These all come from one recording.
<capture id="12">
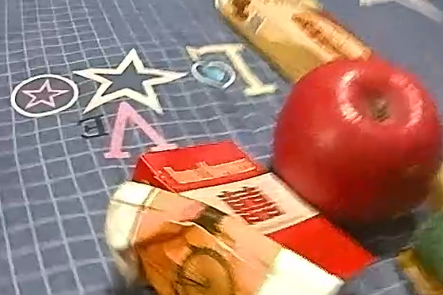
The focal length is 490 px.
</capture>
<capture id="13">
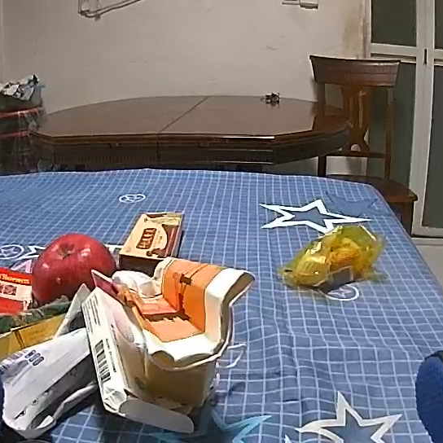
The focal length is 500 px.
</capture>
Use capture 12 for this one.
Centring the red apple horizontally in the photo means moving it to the left.
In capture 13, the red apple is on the left.
